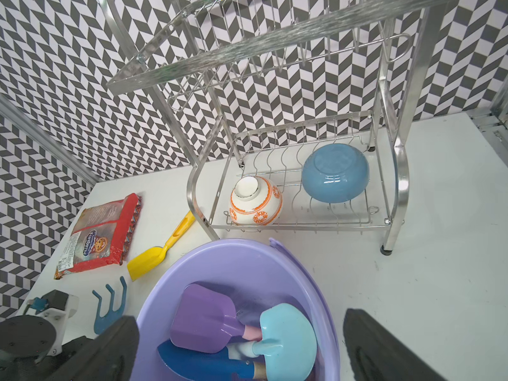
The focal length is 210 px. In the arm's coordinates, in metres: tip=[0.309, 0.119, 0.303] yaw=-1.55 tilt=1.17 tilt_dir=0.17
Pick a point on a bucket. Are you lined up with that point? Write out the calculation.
Bucket: pixel (235, 257)
Spot straight below the gripper: (288, 361)
Error right in the image ≈ -0.043 m
Error up in the image ≈ 0.100 m
Image right, in the arm's axes = (cos(yaw), sin(yaw)) = (cos(-1.55), sin(-1.55)) = (0.021, -1.000)
Image up, in the arm's axes = (-sin(yaw), cos(yaw)) = (1.000, 0.021)
Move = error right × image right + error up × image up = -0.043 × (0.021, -1.000) + 0.100 × (1.000, 0.021) = (0.099, 0.045) m
New position = tip + move = (0.309, 0.119) + (0.099, 0.045) = (0.408, 0.164) m
Length of the move = √(0.099² + 0.045²) = 0.109 m
Lined up (within 0.02 m)? 0.109 ≥ 0.02, so no
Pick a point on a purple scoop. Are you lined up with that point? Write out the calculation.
Purple scoop: pixel (203, 316)
Spot straight below the gripper: (288, 361)
Error right in the image ≈ -0.103 m
Error up in the image ≈ 0.046 m
Image right, in the arm's axes = (cos(yaw), sin(yaw)) = (cos(-1.55), sin(-1.55)) = (0.021, -1.000)
Image up, in the arm's axes = (-sin(yaw), cos(yaw)) = (1.000, 0.021)
Move = error right × image right + error up × image up = -0.103 × (0.021, -1.000) + 0.046 × (1.000, 0.021) = (0.044, 0.104) m
New position = tip + move = (0.309, 0.119) + (0.044, 0.104) = (0.353, 0.223) m
Length of the move = √(0.044² + 0.104²) = 0.113 m
Lined up (within 0.02 m)? 0.113 ≥ 0.02, so no
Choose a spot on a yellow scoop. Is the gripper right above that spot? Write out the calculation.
Yellow scoop: pixel (150, 261)
Spot straight below the gripper: (288, 361)
Error right in the image ≈ -0.294 m
Error up in the image ≈ 0.186 m
Image right, in the arm's axes = (cos(yaw), sin(yaw)) = (cos(-1.55), sin(-1.55)) = (0.021, -1.000)
Image up, in the arm's axes = (-sin(yaw), cos(yaw)) = (1.000, 0.021)
Move = error right × image right + error up × image up = -0.294 × (0.021, -1.000) + 0.186 × (1.000, 0.021) = (0.180, 0.298) m
New position = tip + move = (0.309, 0.119) + (0.180, 0.298) = (0.489, 0.417) m
Length of the move = √(0.180² + 0.298²) = 0.348 m
Lined up (within 0.02 m)? 0.348 ≥ 0.02, so no
